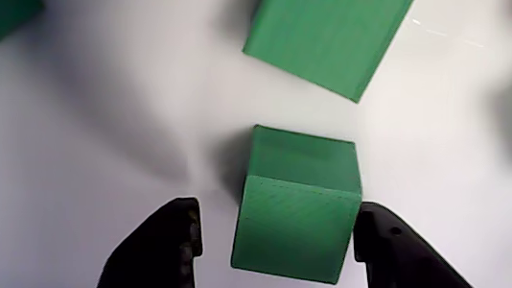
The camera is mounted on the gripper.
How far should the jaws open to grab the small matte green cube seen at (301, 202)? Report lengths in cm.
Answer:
My estimate is 2.1 cm.
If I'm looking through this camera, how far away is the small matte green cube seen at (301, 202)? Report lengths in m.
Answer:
Looks like 0.093 m.
